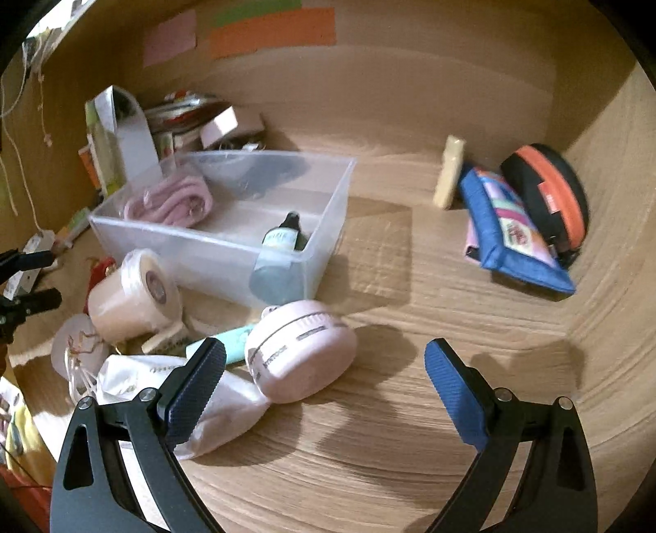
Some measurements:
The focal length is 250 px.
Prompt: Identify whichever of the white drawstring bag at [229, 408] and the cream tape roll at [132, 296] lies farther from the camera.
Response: Farther: the cream tape roll

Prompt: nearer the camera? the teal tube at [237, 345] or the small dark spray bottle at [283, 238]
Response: The teal tube is nearer.

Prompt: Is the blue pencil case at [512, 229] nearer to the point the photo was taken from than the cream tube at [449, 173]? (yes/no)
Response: Yes

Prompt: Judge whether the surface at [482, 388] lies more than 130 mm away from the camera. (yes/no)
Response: No

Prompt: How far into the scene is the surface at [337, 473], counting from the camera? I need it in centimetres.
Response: That's 11.2 cm.

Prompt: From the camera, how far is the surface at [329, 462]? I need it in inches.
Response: Roughly 4.6 in.

